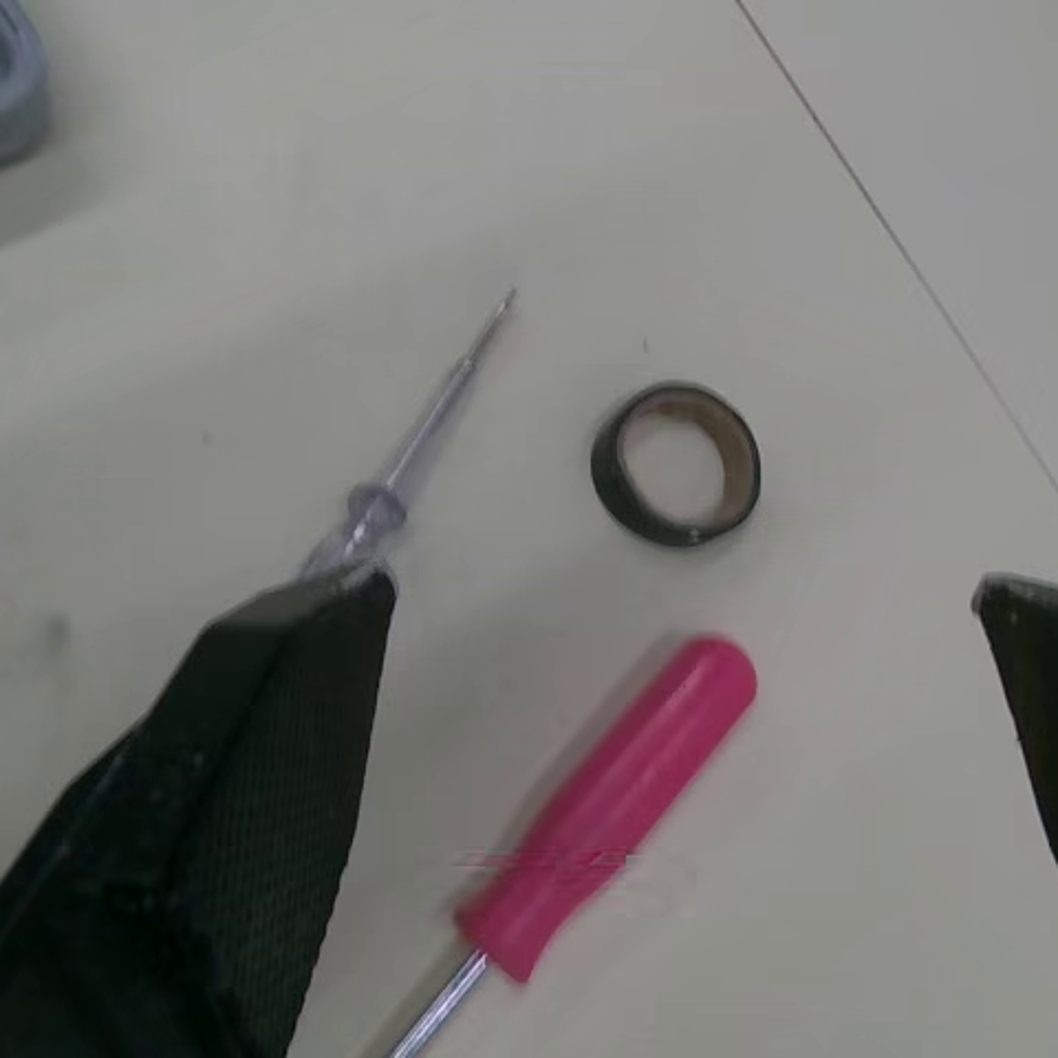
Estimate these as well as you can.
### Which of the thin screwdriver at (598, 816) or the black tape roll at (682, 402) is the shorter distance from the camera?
thin screwdriver

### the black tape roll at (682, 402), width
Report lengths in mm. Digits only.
42

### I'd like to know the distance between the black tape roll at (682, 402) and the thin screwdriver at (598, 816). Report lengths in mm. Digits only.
104

